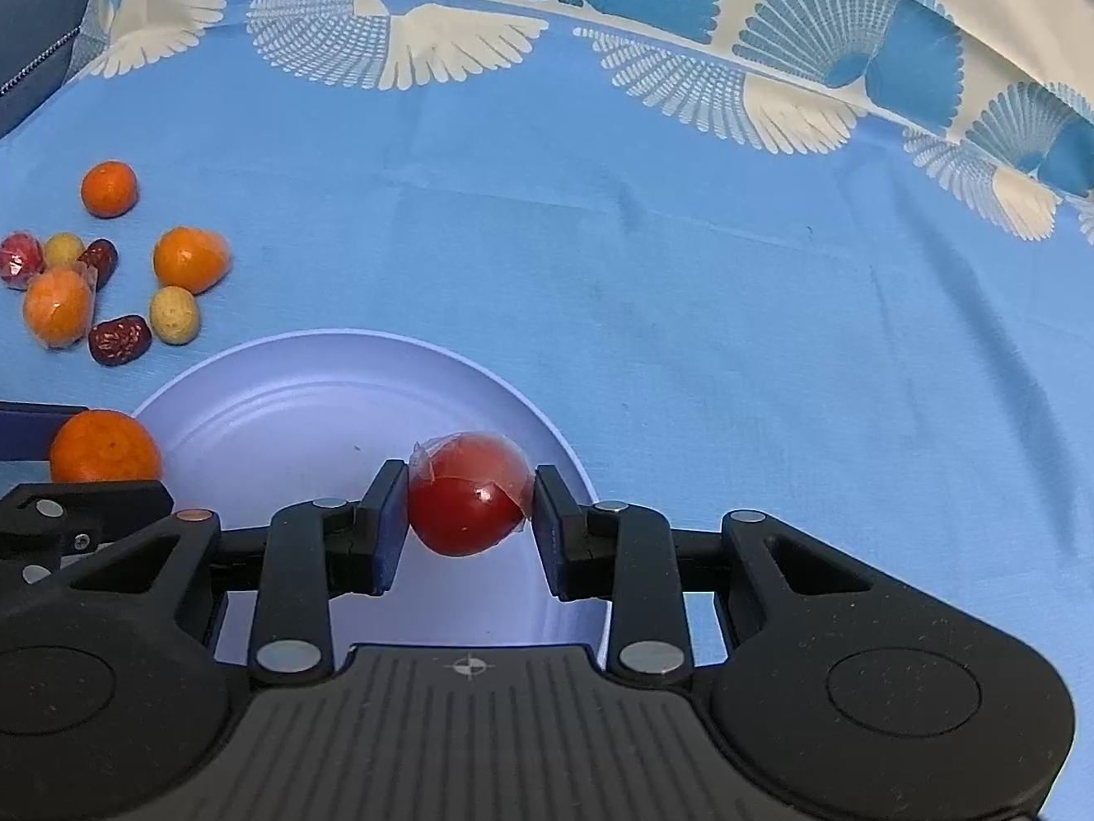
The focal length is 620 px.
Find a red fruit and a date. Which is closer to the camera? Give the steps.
Red fruit: at (469, 485), depth ≈ 12.9 cm
Date: at (122, 340), depth ≈ 26.1 cm
Compare the depths: 12.9 < 26.1
Closer to the camera: red fruit
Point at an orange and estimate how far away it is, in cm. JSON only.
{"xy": [99, 444], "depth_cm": 15.6}
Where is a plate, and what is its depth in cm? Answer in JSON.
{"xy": [278, 422], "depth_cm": 25.0}
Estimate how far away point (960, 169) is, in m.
0.451
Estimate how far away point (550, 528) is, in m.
0.107
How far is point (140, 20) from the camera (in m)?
0.487
